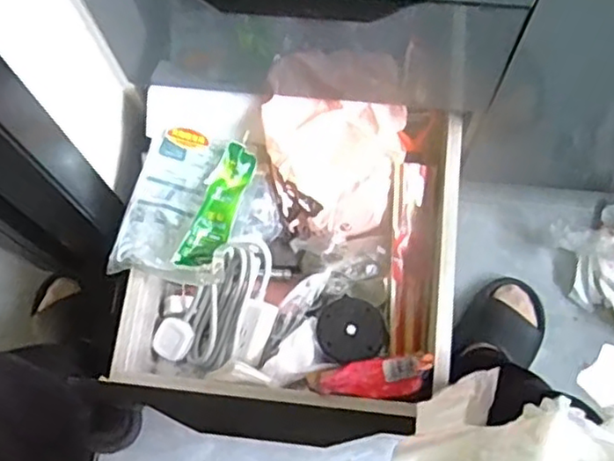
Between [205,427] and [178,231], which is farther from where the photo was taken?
[178,231]

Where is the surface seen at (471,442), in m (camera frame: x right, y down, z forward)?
(0.118, 0.152, 0.480)

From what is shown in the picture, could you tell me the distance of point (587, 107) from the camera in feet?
3.609

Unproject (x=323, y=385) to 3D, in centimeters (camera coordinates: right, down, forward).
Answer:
(1.9, 17.7, 76.2)

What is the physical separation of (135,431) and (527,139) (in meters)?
0.769

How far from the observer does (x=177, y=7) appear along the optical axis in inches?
35.34

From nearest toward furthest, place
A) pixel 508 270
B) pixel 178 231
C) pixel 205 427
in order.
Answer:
1. pixel 205 427
2. pixel 178 231
3. pixel 508 270

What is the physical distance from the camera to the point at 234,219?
80.7 cm

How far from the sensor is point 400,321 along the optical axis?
0.839 m

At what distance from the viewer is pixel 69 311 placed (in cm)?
99.3

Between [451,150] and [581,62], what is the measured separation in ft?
1.334

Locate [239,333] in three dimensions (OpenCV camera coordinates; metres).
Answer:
(-0.084, 0.128, 0.833)

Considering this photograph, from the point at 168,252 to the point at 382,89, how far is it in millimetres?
351

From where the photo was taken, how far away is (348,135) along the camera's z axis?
2.719ft

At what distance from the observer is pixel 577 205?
3.545 ft

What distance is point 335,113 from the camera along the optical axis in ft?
2.691

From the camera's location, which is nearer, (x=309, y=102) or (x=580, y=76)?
(x=309, y=102)

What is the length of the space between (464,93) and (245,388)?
480 mm

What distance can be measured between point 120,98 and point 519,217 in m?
0.642

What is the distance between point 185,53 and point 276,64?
12.0cm

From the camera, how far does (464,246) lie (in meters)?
1.084

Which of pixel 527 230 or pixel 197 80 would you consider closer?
pixel 197 80

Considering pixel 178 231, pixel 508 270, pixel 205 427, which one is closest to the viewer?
pixel 205 427
